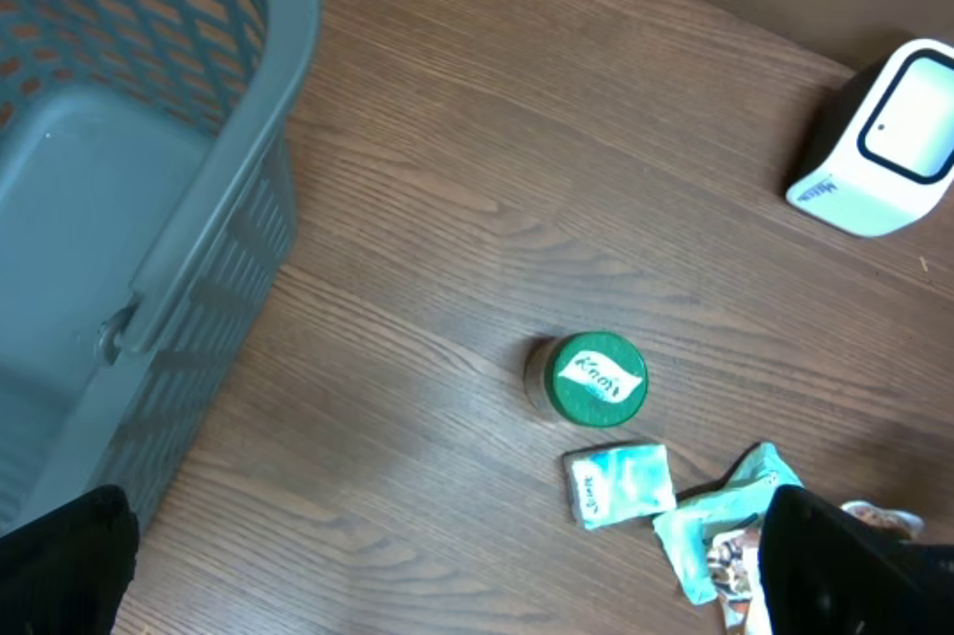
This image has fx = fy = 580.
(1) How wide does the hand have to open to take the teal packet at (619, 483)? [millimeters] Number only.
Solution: 52
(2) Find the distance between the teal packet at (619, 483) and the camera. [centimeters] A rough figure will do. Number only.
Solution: 44
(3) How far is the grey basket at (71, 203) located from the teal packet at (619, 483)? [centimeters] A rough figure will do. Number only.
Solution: 47
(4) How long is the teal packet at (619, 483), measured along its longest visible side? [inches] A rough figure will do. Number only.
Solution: 3
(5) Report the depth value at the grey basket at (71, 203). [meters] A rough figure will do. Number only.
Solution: 0.44
